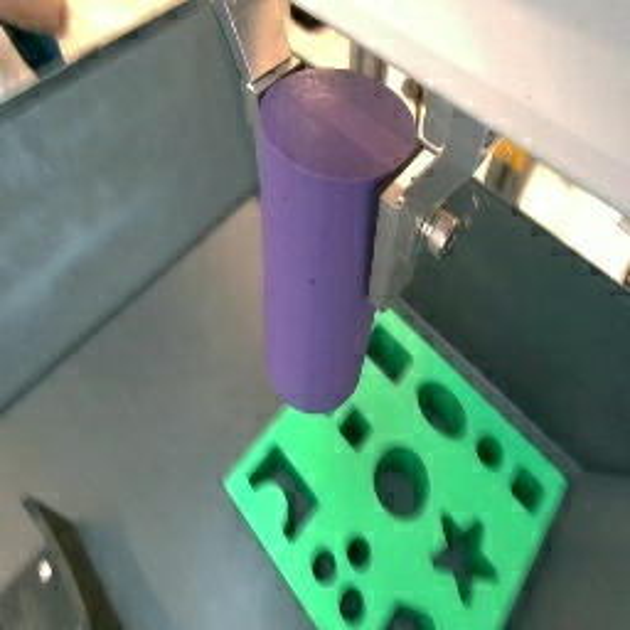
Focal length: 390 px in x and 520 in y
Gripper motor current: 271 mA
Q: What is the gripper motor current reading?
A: 271 mA
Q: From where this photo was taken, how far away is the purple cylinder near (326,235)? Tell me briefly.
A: Roughly 12 cm from the viewpoint.
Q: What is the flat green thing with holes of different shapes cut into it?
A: A shape-sorting board
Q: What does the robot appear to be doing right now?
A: It seems to be putting a held peg into a matching hole in a shape-sorting board.
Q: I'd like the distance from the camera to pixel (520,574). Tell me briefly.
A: Looks like 33 cm.
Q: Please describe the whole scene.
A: A metal gripper holds a purple cylinder above a grey bin. In the bin lies a green board with cutouts of various shapes, including circles, rectangles and a star. Part of a dark object with a screw shows at the lower left.
